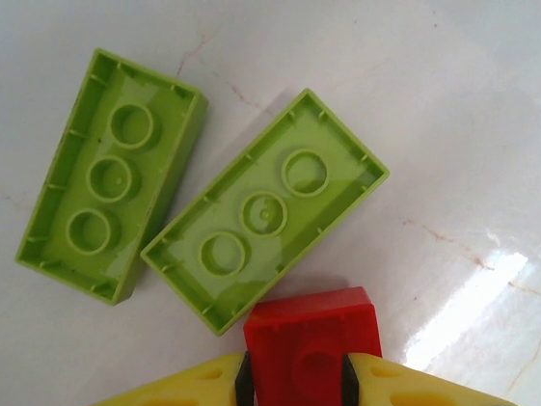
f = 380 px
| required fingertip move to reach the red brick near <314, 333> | 0.4 cm right, then 0.8 cm up, then 0.5 cm forward. |
